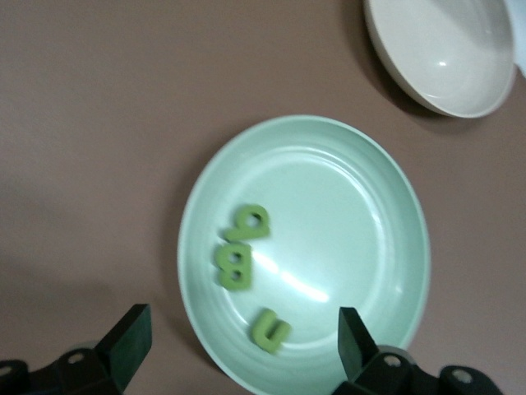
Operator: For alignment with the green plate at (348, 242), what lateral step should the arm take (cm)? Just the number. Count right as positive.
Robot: +7.7
